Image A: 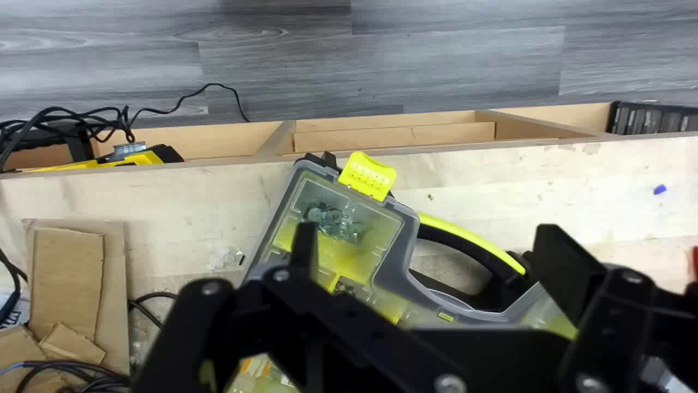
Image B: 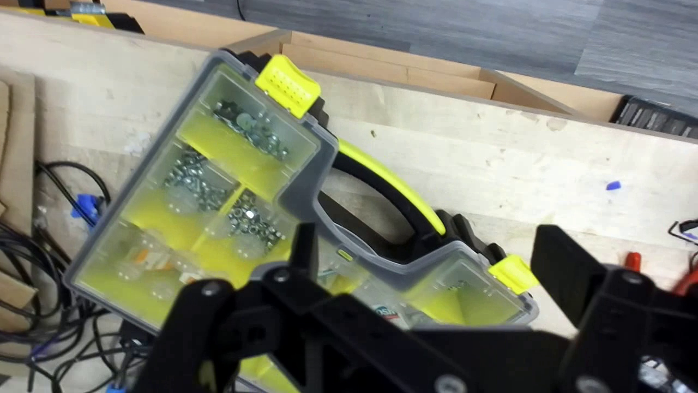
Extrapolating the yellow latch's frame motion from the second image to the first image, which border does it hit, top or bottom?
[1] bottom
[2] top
[1] bottom

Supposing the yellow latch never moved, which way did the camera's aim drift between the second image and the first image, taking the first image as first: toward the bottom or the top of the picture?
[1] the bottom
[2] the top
[1] the bottom

